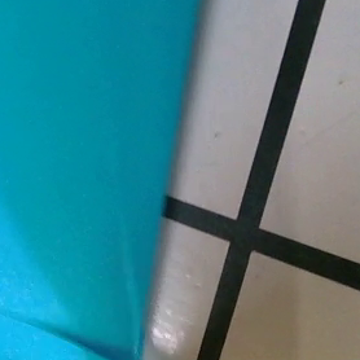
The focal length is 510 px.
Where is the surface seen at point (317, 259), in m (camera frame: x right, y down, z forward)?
(0.021, 0.012, 0.079)

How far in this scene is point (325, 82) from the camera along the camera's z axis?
77 millimetres

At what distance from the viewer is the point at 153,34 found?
8.8 centimetres

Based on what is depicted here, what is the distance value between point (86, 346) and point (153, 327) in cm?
1.7

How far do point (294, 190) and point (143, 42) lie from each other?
0.116 feet

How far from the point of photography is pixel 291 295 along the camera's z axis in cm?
8.1

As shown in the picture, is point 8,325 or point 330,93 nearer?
point 330,93

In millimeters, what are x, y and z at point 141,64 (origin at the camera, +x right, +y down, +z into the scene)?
(-7, -20, 89)

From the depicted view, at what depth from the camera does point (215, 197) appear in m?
0.086

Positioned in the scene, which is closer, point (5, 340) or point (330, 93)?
point (330, 93)

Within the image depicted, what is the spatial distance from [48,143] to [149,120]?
0.022 metres

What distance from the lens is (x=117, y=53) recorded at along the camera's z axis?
0.296 feet

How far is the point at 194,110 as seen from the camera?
87mm

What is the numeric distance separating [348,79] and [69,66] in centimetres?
4.8

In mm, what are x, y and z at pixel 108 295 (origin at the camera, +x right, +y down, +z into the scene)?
(-14, 22, 97)

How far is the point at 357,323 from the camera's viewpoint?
77 millimetres

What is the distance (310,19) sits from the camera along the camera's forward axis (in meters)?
0.078

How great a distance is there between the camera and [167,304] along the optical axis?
9.2 cm

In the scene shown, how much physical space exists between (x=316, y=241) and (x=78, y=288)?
0.047 m
